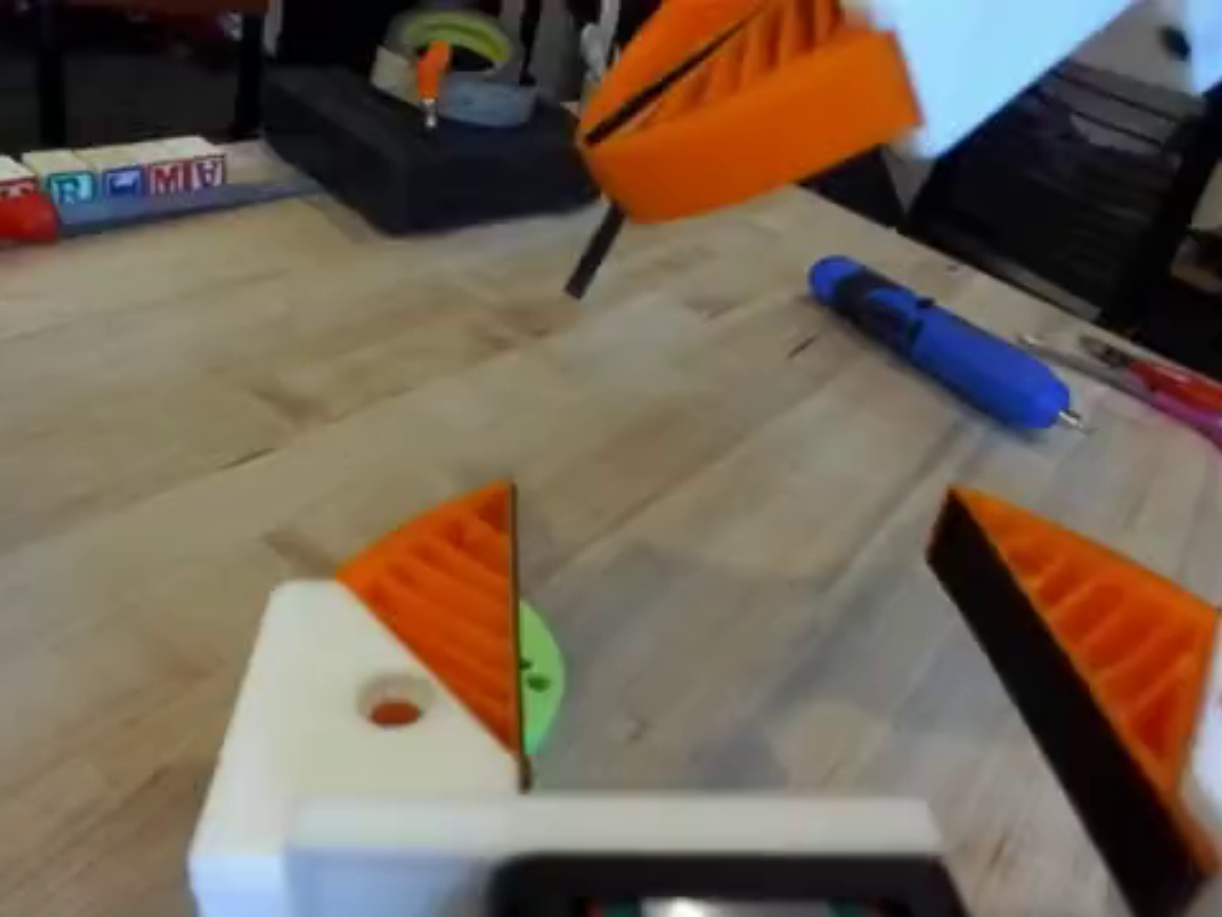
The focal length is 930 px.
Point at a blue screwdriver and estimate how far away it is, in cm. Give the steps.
Pixel: (986, 370)
Edges: (812, 266), (1078, 425)
Size in pixels = sqrt((1078 - 812)^2 + (425 - 266)^2) = 310 px
Physical size: about 21.9 cm
Depth = focal length * physical size / size in pixels = 930 * 21.9 / 310 = 65.7 cm
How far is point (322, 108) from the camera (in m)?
0.655
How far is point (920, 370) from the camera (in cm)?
67.3
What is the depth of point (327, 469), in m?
0.432
